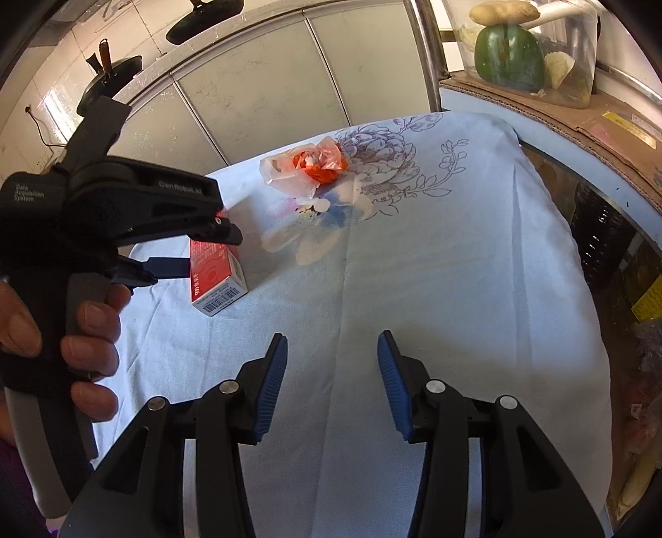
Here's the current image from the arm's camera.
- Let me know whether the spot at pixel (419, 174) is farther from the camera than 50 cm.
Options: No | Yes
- No
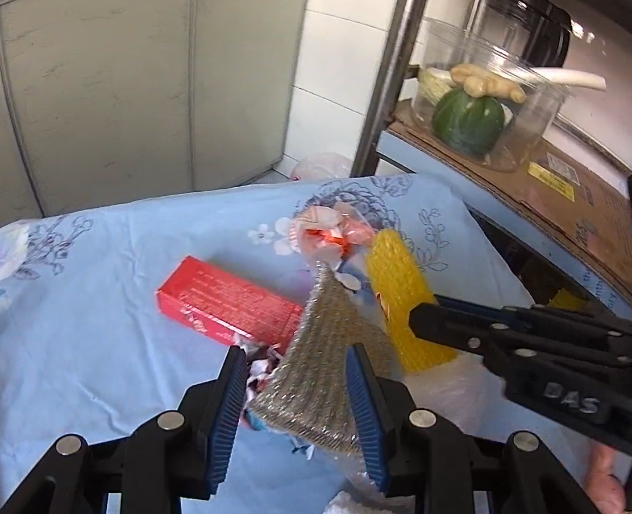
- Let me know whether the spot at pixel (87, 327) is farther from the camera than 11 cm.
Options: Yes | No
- Yes
